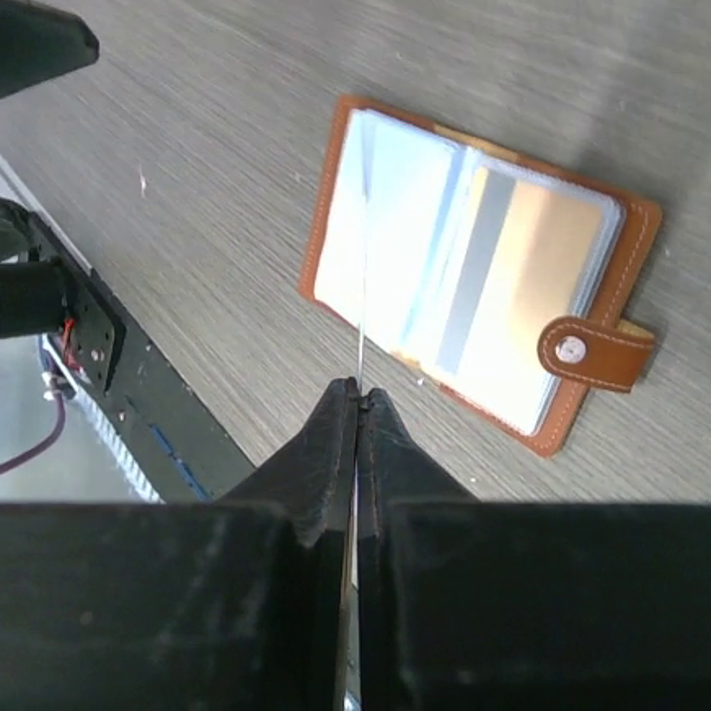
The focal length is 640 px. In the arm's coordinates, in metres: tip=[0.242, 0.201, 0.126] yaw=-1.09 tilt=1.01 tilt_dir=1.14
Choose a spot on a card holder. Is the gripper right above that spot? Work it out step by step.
Card holder: pixel (589, 351)
Where the gripper would land: (545, 348)
Gap right in the picture ≈ 0.011 m
Gap up in the picture ≈ 0.000 m
Picture right, in the arm's axes = (cos(yaw), sin(yaw)) = (cos(-1.09), sin(-1.09)) = (0.462, -0.887)
Picture up, in the arm's axes = (-sin(yaw), cos(yaw)) = (0.887, 0.462)
Move = gap right * picture right + gap up * picture up = 0.011 * (0.462, -0.887) + 0.000 * (0.887, 0.462) = (0.005, -0.010) m
New position = tip + move = (0.242, 0.201) + (0.005, -0.010) = (0.247, 0.191) m
Distance to move = sqrt(0.005^2 + (-0.010)^2) = 0.011 m
Lined up (within 0.02 m)? 0.011 < 0.02, so yes
